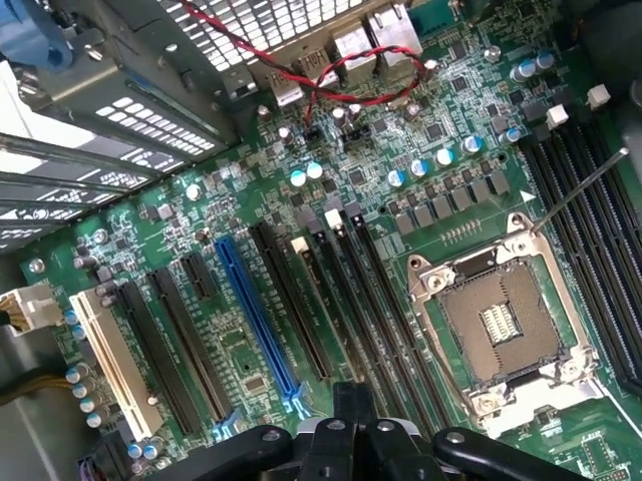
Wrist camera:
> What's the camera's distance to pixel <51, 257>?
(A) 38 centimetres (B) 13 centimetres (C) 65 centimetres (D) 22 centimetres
D
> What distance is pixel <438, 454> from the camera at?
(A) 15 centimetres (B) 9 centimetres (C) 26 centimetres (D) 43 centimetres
B
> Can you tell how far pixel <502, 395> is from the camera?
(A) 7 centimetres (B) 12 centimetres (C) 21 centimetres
C
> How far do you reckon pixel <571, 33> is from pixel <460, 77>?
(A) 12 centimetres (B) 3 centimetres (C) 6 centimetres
C
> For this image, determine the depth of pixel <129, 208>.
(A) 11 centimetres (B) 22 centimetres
B
